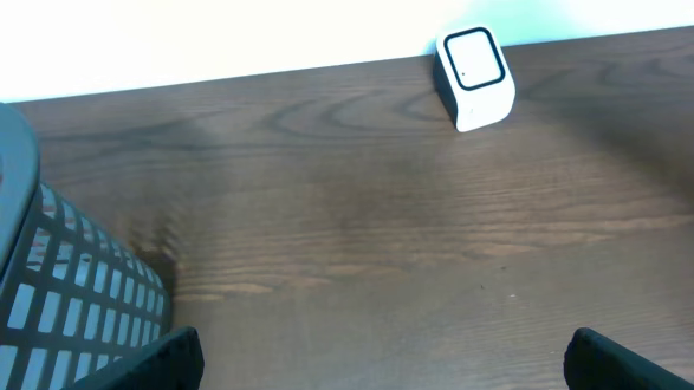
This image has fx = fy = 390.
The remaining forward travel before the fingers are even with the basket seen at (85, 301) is 0.158 metres.
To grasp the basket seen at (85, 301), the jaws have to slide left.
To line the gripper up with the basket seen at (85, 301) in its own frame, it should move 0.224 metres to the left and 0.115 metres down.
